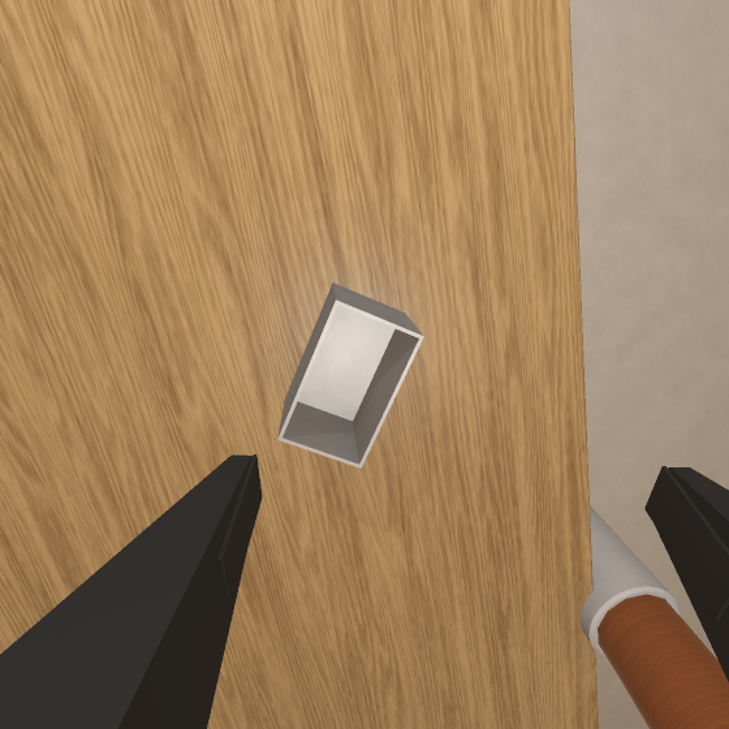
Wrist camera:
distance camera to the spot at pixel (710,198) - 119.4 cm
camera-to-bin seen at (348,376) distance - 37.5 cm
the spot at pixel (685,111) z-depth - 112.6 cm
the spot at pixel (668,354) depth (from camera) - 131.3 cm
